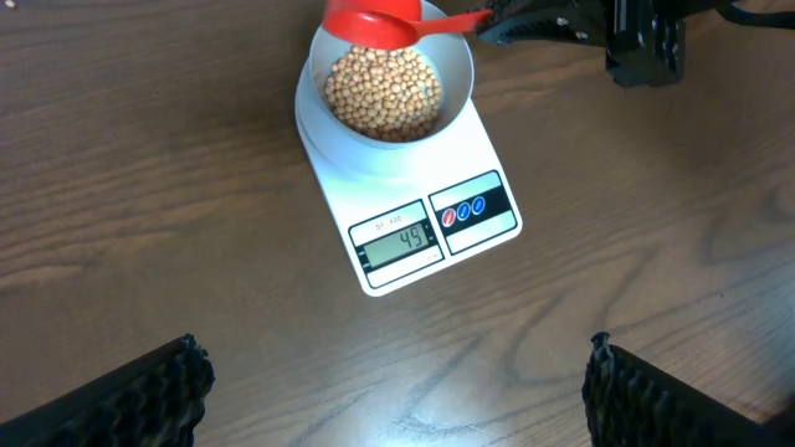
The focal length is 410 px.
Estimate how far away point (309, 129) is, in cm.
31.6
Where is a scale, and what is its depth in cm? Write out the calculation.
Location: (420, 200)
Edges: (322, 188), (481, 124)
Apparent size = √((481 − 322)² + (188 − 124)²) = 171 px
Real size ≈ 15.1 cm
Distance = focal length × real size ÷ apparent size = 410 × 15.1 ÷ 171 = 36.2 cm
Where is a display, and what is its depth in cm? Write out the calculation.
Location: (406, 240)
Edges: (368, 257), (424, 233)
Apparent size = √((424 − 368)² + (257 − 233)²) = 61 px
Real size ≈ 5.1 cm
Distance = focal length × real size ÷ apparent size = 410 × 5.1 ÷ 61 = 34.3 cm
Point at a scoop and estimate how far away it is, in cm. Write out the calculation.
Location: (379, 30)
Edges: (326, 28), (472, 30)
Apparent size = √((472 − 326)² + (30 − 28)²) = 146 px
Real size ≈ 9.6 cm
Distance = focal length × real size ÷ apparent size = 410 × 9.6 ÷ 146 = 27.0 cm
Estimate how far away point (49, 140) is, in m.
0.325
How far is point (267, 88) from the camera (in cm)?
35.9
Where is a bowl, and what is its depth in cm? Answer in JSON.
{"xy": [442, 49], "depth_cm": 32.1}
